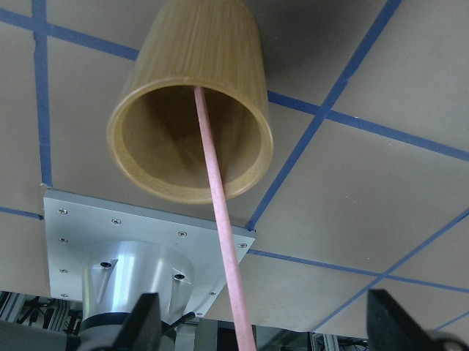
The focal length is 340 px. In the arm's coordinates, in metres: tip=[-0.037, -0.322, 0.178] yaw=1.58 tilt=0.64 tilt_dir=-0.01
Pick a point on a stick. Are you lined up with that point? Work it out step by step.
Stick: pixel (220, 220)
Going straight down, the gripper lands at: (250, 102)
Error right in the picture ≈ -0.020 m
Error up in the picture ≈ 0.021 m, after correcting for the viewing angle (in raw pixels, the point is below the landing spot)
Picture right, in the arm's axes = (cos(yaw), sin(yaw)) = (cos(1.58), sin(1.58)) = (-0.009, 1.000)
Picture up, in the arm's axes = (-sin(yaw), cos(yaw)) = (-1.000, -0.009)
Move = error right * picture right + error up * picture up = -0.020 * (-0.009, 1.000) + 0.021 * (-1.000, -0.009) = (-0.021, -0.020) m
New position = tip + move = (-0.037, -0.322) + (-0.021, -0.020) = (-0.058, -0.342) m
Length of the move = sqrt((-0.021)^2 + (-0.020)^2) = 0.029 m
Lined up (within 0.02 m)? 0.029 >= 0.02, so no
